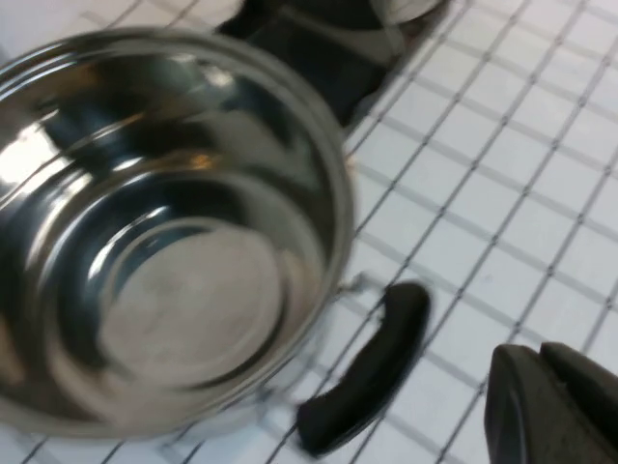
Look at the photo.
[request] How far is the deep pot at (163, 243) from where the picture was taken?
A: 1.569 m
B: 0.662 m
C: 0.430 m
D: 1.019 m
[reply] C
[request] Camera-to-surface at (29, 351) range?
A: 0.735 m
B: 0.365 m
C: 0.257 m
D: 0.518 m
[reply] B
[request] Could you estimate how far the surface at (58, 134) is from the camera?
A: 3.573 m
B: 0.814 m
C: 0.389 m
D: 1.706 m
[reply] C
[request] What distance is the surface at (586, 254) from the camera at?
A: 0.127 m
B: 0.405 m
C: 0.187 m
D: 0.275 m
[reply] B
[request] How far away does the surface at (266, 333) sit from the point where this was shot?
A: 0.870 m
B: 0.396 m
[reply] B
